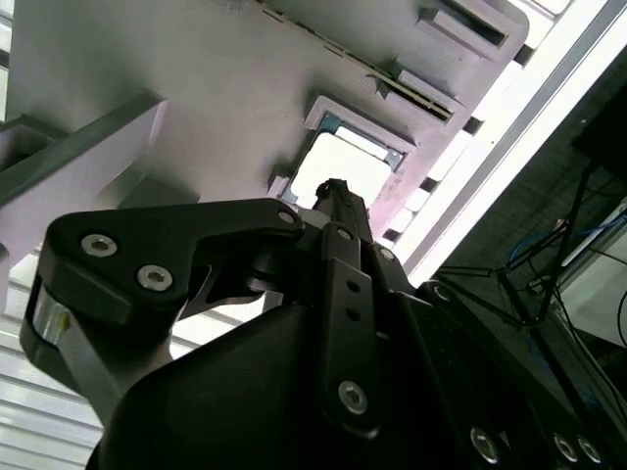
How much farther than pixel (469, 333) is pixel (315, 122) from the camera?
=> Pixel (315, 122) is farther by 8.6cm.
